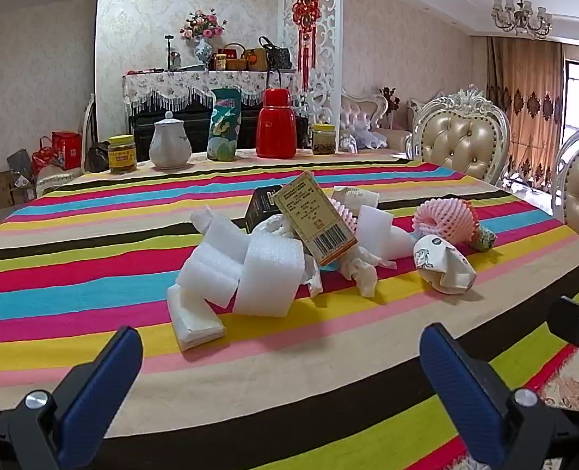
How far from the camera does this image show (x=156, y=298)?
0.34 m

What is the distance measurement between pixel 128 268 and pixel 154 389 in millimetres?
216

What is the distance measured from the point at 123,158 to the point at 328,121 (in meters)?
2.16

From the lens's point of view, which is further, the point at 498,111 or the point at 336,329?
the point at 498,111

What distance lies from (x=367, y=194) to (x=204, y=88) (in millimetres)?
2405

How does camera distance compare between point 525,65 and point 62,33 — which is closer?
point 62,33

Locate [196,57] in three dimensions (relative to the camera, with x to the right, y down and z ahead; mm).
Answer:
(-826, -1586, 2624)

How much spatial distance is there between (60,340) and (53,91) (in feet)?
12.84

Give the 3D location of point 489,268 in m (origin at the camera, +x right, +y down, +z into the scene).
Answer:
(0.292, 0.048, 0.427)

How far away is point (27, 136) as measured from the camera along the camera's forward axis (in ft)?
9.34

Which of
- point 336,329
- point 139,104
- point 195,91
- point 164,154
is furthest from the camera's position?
point 195,91

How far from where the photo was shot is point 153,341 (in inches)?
10.98

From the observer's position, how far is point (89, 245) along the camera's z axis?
1.507ft

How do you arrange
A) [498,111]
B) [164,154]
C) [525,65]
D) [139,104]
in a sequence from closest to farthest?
[164,154] → [498,111] → [139,104] → [525,65]

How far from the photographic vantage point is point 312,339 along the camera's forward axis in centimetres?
29.6

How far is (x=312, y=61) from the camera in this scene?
2.73 metres

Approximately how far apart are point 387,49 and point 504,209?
12.931 ft

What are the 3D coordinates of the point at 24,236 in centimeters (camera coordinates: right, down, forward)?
(-48.4, 0.3, 47.5)

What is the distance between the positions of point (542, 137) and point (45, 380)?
6.05 m

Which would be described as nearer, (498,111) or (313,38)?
(498,111)

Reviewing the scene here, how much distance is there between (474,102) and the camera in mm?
1357

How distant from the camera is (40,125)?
9.438 ft

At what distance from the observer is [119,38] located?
2269 mm
